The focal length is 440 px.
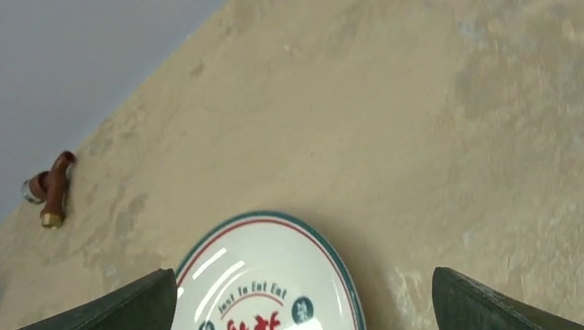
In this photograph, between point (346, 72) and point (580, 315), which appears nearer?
point (580, 315)

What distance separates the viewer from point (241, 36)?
466 mm

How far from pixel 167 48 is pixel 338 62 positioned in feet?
0.933

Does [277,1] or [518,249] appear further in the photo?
[277,1]

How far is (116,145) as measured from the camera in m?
0.568

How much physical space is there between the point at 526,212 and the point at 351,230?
0.109 metres

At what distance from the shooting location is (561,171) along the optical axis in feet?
0.732

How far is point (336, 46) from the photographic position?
36.7 centimetres

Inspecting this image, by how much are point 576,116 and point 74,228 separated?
55.3 centimetres

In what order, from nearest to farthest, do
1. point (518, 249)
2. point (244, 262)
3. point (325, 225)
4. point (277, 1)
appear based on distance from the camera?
point (518, 249), point (325, 225), point (244, 262), point (277, 1)

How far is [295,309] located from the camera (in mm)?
294

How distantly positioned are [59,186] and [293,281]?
438 millimetres

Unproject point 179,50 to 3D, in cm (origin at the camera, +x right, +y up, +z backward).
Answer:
(-13.9, 14.2, -54.9)

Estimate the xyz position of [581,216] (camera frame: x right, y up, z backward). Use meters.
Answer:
(0.143, -0.025, -0.210)

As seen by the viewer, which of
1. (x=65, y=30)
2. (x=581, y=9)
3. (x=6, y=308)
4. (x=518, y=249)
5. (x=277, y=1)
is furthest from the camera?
(x=6, y=308)

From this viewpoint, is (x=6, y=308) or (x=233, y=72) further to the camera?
(x=6, y=308)

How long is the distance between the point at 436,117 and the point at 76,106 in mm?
509

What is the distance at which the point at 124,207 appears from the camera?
50.1 cm

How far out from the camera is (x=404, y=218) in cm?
27.3

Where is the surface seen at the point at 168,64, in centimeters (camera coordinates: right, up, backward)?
(-15.4, 12.6, -55.5)

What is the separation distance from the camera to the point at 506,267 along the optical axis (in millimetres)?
225

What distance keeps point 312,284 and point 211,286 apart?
0.329 feet

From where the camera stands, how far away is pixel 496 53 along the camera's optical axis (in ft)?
0.888
